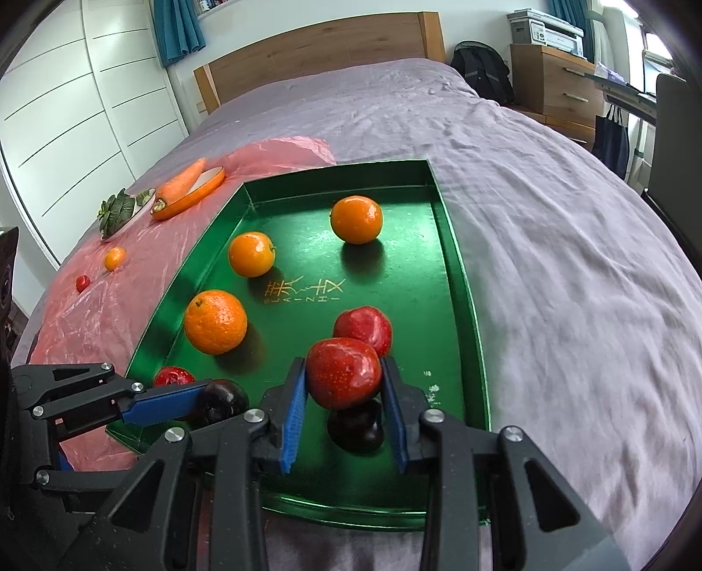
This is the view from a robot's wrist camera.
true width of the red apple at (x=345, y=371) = 3 cm
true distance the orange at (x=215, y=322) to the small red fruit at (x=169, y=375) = 5 cm
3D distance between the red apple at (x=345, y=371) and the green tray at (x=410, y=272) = 11 cm
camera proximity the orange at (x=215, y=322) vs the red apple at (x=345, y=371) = the red apple
